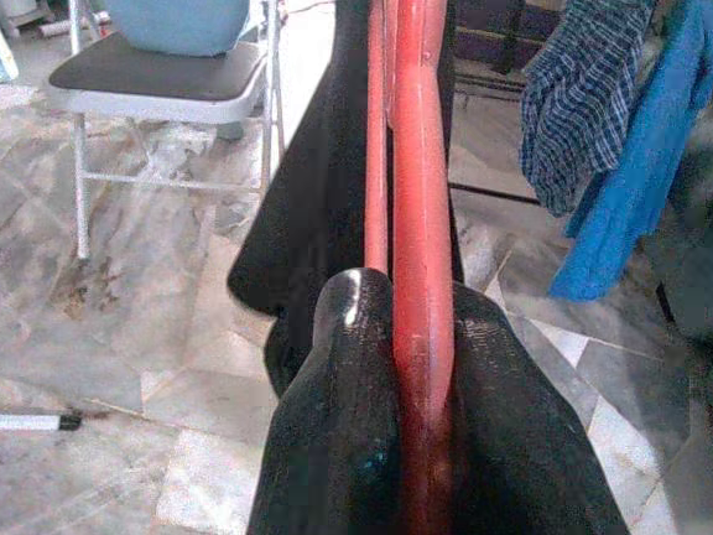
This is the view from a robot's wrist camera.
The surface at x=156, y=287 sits 111.8cm from the camera.
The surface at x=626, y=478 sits 92.6cm from the camera.
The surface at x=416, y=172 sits 7.8cm from the camera.
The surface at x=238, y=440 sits 89.6cm from the camera.
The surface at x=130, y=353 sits 99.9cm from the camera.
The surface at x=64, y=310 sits 106.0cm from the camera.
